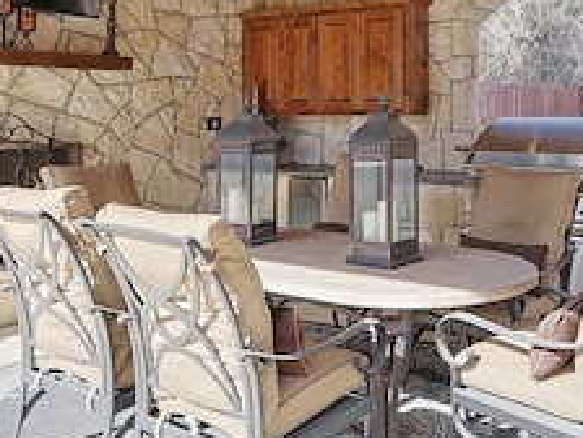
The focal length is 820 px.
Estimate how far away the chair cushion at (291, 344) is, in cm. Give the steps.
Edges: (282, 302), (293, 377)
True size ≈ 23.8 cm
Size in the image = √((293 - 282)² + (377 - 302)²) = 76 px
Depth = focal length · true size / size in the image = 820 · 23.8 / 76 = 256.8 cm
